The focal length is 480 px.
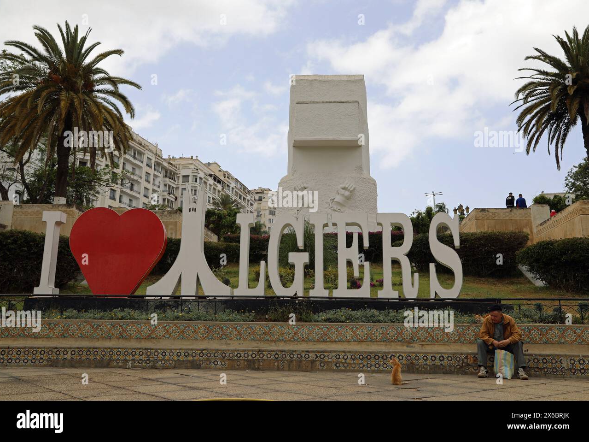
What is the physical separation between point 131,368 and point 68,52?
58.8 feet

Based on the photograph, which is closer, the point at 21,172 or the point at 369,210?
the point at 369,210

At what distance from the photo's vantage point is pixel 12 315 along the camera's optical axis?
388 inches

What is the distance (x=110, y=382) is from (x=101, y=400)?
5.23 ft

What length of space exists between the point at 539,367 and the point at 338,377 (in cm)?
339

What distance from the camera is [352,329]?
8.88m

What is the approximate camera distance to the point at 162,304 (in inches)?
413

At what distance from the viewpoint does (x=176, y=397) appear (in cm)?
521

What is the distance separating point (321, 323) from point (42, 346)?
197 inches

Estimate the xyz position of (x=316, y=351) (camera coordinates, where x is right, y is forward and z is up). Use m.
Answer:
(0.38, 8.32, -2.25)

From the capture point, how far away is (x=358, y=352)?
327 inches

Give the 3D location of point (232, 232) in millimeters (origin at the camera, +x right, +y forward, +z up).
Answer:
(-4563, 35672, -886)

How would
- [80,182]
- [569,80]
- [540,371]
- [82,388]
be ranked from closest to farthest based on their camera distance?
[82,388], [540,371], [569,80], [80,182]

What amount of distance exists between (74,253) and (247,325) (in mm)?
5249

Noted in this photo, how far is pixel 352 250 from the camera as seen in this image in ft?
38.1

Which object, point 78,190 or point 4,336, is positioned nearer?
point 4,336

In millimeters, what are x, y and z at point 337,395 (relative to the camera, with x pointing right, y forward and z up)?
(496, 5537, -2002)

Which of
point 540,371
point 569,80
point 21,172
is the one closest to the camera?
point 540,371

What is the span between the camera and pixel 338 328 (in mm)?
8893

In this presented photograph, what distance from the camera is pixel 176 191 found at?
73.8 metres

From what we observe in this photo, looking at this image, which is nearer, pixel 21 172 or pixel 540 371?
pixel 540 371

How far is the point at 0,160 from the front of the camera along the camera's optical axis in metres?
36.1
